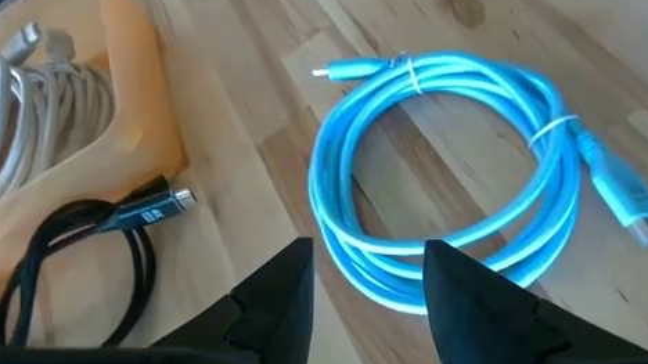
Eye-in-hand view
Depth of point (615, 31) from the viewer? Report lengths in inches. approximately 8.9 inches
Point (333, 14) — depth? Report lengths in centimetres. approximately 31.1 centimetres
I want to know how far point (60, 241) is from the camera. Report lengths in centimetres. approximately 28.2 centimetres
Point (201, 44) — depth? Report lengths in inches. approximately 14.0 inches
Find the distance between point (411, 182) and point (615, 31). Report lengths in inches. approximately 5.1 inches
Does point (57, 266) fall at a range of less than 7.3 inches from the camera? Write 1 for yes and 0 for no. 0
